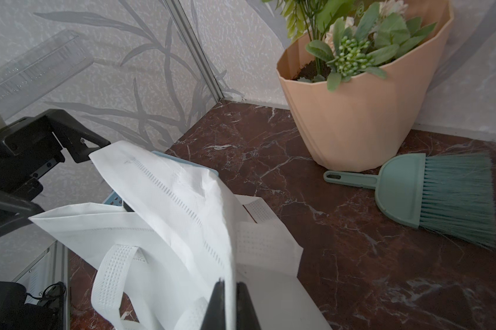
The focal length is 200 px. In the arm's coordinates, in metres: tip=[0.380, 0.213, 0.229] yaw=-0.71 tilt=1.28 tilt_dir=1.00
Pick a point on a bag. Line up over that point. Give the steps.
Bag: pixel (189, 210)
Where the gripper would land: (230, 290)
Gap right in the image ≈ -0.024 m
Gap up in the image ≈ 0.045 m
Image right, in the arm's axes = (cos(yaw), sin(yaw)) = (cos(-0.71), sin(-0.71)) = (0.758, -0.652)
Image up, in the arm's axes = (-sin(yaw), cos(yaw)) = (0.652, 0.758)
Move = gap right × image right + gap up × image up = -0.024 × (0.758, -0.652) + 0.045 × (0.652, 0.758) = (0.011, 0.050) m
New position = tip + move = (0.380, 0.213) + (0.011, 0.050) = (0.391, 0.263) m
Length of the move = √(0.011² + 0.050²) = 0.051 m
Already lined up (within 0.02 m)? 0.051 ≥ 0.02, so no
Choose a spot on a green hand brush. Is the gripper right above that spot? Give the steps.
Green hand brush: pixel (433, 193)
Where the gripper would land: (230, 290)
Gap right in the image ≈ 0.210 m
Gap up in the image ≈ 0.148 m
Image right, in the arm's axes = (cos(yaw), sin(yaw)) = (cos(-0.71), sin(-0.71)) = (0.758, -0.652)
Image up, in the arm's axes = (-sin(yaw), cos(yaw)) = (0.652, 0.758)
Move = gap right × image right + gap up × image up = 0.210 × (0.758, -0.652) + 0.148 × (0.652, 0.758) = (0.256, -0.025) m
New position = tip + move = (0.380, 0.213) + (0.256, -0.025) = (0.636, 0.188) m
Length of the move = √(0.256² + (-0.025)²) = 0.257 m
Lined up (within 0.02 m)? 0.257 ≥ 0.02, so no
